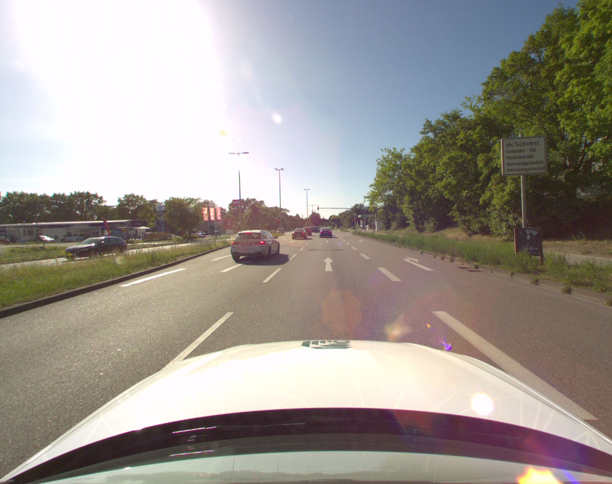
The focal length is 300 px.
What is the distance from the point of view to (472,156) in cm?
1826

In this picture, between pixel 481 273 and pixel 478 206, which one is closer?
pixel 481 273

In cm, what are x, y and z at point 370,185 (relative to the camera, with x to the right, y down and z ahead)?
(1086, -945, 4920)

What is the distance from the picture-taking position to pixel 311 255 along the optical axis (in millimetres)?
16358

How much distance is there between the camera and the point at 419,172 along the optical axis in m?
30.5

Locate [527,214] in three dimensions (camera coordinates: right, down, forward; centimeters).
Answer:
(1083, -133, 1391)

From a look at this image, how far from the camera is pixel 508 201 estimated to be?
46.9 feet

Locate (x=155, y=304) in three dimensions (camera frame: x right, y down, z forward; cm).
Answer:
(-300, 122, 621)

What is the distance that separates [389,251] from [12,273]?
16275mm

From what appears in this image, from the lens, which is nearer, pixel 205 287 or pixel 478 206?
pixel 205 287

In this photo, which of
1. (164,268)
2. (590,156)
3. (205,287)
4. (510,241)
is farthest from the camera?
(590,156)

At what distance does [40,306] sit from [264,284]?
458 centimetres

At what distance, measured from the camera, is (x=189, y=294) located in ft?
23.6

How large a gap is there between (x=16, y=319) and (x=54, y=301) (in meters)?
1.37

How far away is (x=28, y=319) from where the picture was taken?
5474mm

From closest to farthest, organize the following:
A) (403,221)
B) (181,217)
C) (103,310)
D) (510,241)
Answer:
(103,310) → (510,241) → (403,221) → (181,217)

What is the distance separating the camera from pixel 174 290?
25.0ft

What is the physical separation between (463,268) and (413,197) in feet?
72.0

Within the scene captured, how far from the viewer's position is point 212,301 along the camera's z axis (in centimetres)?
643

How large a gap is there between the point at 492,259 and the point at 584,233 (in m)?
6.66

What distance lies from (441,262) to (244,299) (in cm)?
907

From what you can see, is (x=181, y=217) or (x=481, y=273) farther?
(x=181, y=217)

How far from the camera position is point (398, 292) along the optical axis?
6.83 m
